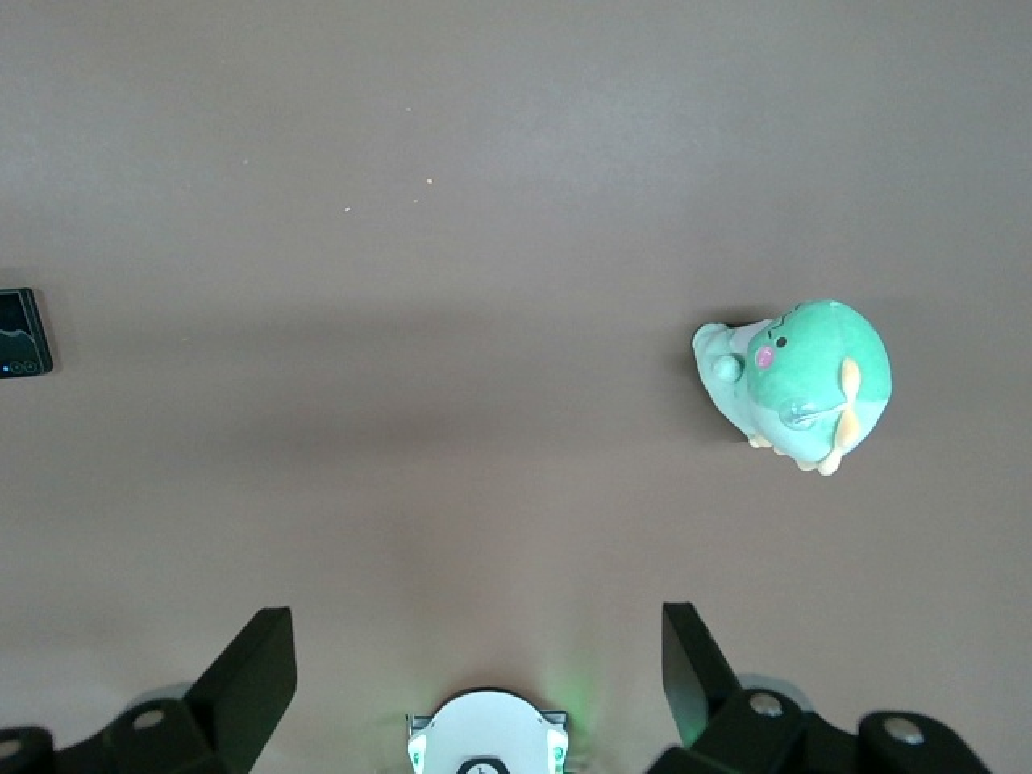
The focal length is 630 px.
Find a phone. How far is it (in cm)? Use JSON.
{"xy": [21, 332], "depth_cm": 58.6}
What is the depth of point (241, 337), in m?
0.604
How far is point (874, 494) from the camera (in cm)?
66.2
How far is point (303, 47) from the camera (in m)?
0.536
